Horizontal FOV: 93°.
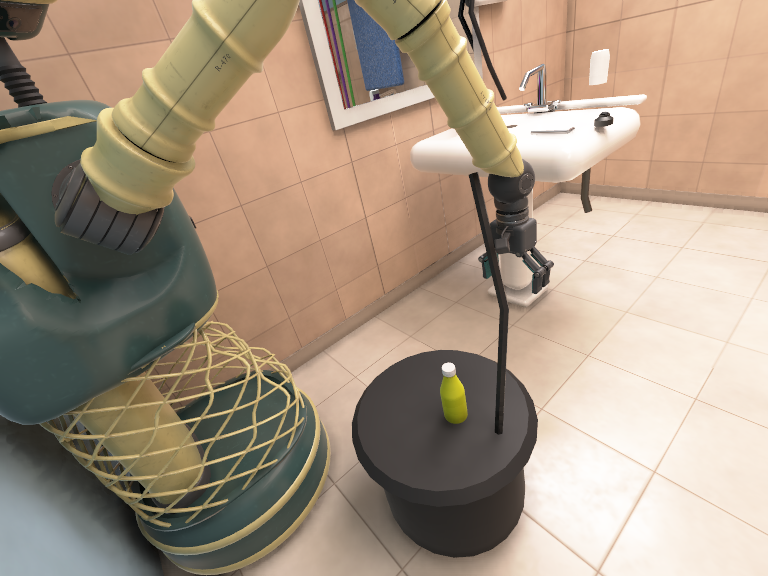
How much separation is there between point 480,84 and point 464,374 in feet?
2.277

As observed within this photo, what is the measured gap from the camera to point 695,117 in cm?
194.9

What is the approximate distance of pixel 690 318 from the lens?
4.622 ft

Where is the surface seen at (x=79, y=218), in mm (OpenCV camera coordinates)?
(-452, -103, 540)

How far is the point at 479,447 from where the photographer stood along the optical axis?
2.619 ft

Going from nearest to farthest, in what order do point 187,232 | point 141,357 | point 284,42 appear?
1. point 141,357
2. point 187,232
3. point 284,42

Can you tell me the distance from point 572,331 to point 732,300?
62.7 centimetres

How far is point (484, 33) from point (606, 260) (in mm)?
1283

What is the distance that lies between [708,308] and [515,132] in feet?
3.410

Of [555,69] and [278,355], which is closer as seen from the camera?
[278,355]

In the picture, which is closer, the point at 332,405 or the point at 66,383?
the point at 66,383

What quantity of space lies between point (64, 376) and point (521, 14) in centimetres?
241.4

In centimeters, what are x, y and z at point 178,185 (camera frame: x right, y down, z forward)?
(-65.1, -32.5, 115.5)

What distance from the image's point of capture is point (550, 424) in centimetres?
115.8

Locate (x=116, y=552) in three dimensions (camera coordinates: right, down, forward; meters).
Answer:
(-0.627, 0.620, 0.854)

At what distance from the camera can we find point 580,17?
211.9 cm

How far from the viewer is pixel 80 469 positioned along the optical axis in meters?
0.927

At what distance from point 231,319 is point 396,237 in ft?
2.797

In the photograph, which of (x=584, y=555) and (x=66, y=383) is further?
(x=584, y=555)

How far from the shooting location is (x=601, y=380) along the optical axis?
125.6 cm

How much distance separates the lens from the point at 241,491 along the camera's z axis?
0.931 m

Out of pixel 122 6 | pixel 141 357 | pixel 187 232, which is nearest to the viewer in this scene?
pixel 141 357

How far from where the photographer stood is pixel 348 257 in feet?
5.436
